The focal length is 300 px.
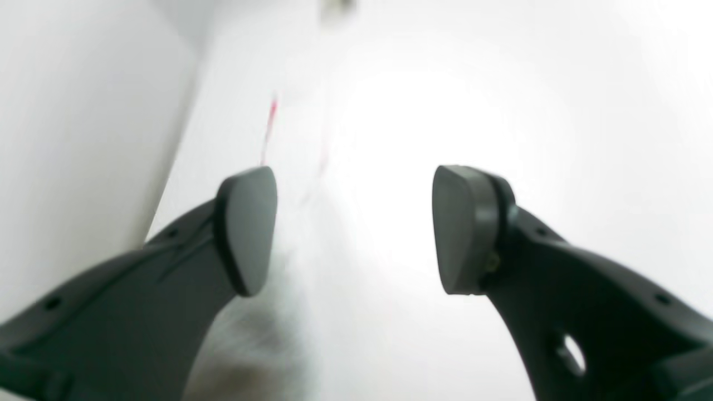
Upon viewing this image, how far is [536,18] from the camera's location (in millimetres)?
313

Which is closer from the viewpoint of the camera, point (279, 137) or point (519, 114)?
point (519, 114)

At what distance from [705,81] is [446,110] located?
0.623ft

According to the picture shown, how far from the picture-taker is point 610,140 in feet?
0.73

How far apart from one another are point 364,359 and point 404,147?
0.19m

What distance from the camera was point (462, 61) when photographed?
1.060 ft

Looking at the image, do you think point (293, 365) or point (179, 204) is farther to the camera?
point (179, 204)

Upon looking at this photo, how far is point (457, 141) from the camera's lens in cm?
27.6

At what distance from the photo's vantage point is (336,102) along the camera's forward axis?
368mm

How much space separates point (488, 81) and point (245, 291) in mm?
300

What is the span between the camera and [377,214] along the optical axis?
0.868 feet

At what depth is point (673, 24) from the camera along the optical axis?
0.25m

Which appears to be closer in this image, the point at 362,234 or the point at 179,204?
the point at 362,234

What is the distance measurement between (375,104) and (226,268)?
0.29 metres

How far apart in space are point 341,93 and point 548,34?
0.740 feet

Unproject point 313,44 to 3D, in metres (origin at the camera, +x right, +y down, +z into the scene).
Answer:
(-0.074, -0.240, 0.455)

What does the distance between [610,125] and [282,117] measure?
0.34 m

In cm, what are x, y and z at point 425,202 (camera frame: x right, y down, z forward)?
(5.3, -0.1, 25.4)

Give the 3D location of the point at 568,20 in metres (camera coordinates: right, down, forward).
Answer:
(0.204, -0.182, 0.296)

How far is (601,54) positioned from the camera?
26.3 centimetres

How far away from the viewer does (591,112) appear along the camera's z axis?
0.24 metres
